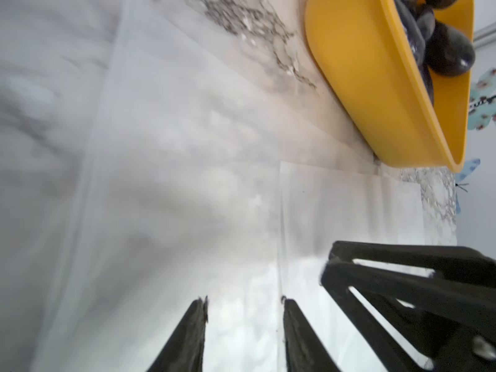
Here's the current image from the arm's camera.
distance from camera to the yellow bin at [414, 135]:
203mm
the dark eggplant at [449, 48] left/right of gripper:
right
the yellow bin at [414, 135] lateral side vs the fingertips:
right
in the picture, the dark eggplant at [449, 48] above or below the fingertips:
above
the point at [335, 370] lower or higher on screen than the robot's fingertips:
lower
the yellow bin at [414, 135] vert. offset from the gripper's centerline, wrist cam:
41mm up
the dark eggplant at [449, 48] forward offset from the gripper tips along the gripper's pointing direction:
259mm
